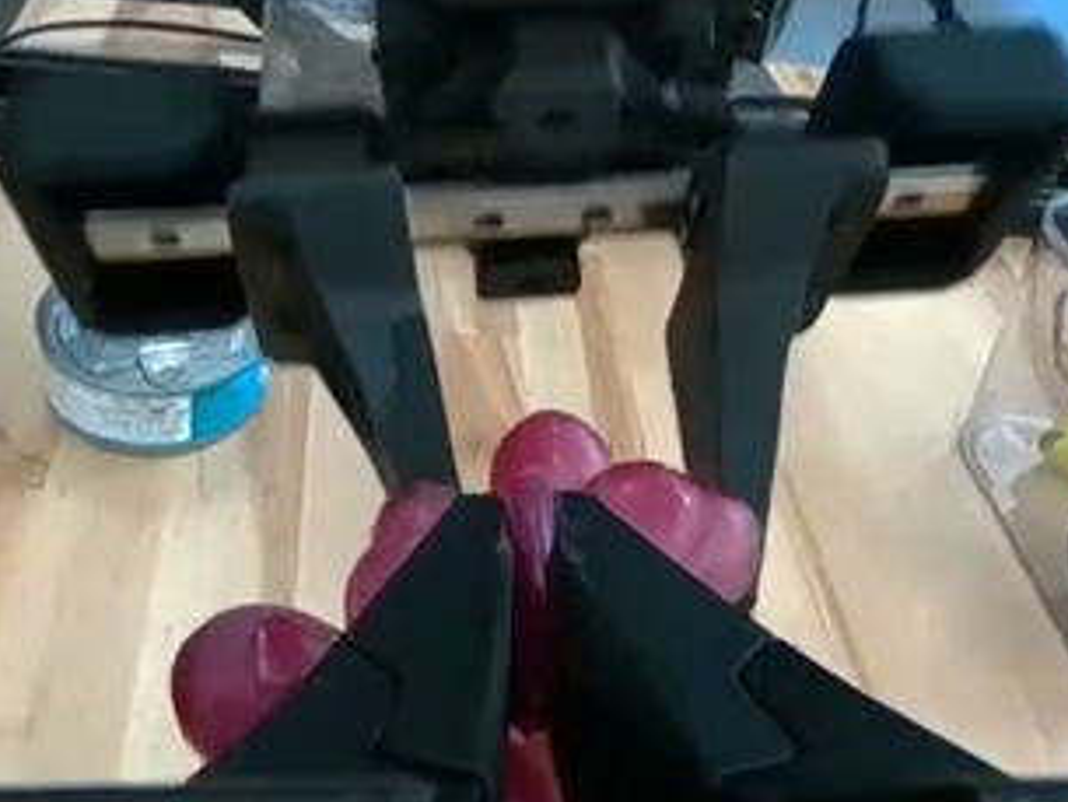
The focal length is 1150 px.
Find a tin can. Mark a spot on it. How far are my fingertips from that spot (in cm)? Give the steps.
Where the fingertips would meet: at (546, 555), depth ≈ 10.9 cm
Tin can: at (155, 393), depth ≈ 39.6 cm
Forward = object depth − fingertip depth = 39.6 − 10.9 = 28.7 cm
Right of the fingertips ≈ -10.8 cm
Down from the fingertips ≈ -0.7 cm
Total distance = √(forward² + right² + down²) = √(28.7² + (-10.8)² + (-0.7)²) = 30.7 cm
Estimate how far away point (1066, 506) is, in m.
0.41
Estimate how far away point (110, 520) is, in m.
0.39
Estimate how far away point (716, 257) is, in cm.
19.1
